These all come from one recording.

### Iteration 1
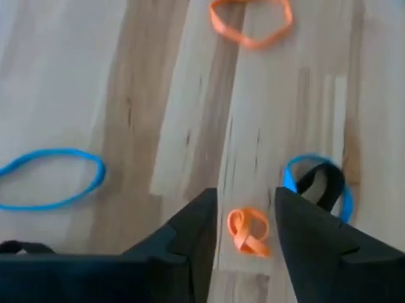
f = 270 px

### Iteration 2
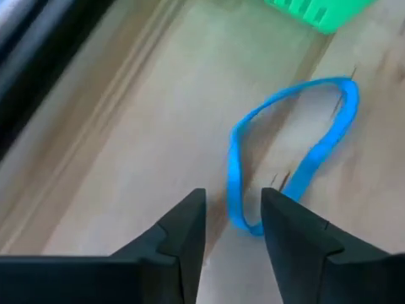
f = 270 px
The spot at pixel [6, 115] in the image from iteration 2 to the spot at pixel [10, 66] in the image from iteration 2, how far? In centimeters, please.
1.9 centimetres
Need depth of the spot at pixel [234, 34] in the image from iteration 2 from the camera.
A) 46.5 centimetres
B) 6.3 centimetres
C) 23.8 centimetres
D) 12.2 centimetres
D
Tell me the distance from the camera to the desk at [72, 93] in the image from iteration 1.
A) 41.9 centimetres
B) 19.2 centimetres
B
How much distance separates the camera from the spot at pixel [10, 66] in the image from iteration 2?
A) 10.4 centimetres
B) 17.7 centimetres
A
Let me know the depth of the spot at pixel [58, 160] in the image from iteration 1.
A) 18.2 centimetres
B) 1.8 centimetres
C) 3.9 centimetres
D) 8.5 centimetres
A
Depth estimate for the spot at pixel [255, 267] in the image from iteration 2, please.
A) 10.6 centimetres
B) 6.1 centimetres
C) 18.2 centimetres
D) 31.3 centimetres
A
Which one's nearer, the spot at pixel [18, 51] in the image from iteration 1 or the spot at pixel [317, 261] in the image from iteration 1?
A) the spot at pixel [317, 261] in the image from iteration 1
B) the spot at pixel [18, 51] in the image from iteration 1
A
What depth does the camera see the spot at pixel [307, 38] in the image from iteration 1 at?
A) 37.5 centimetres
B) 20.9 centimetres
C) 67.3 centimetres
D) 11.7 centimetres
B
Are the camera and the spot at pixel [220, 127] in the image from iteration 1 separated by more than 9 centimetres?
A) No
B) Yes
B
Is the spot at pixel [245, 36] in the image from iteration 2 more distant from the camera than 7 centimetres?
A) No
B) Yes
B
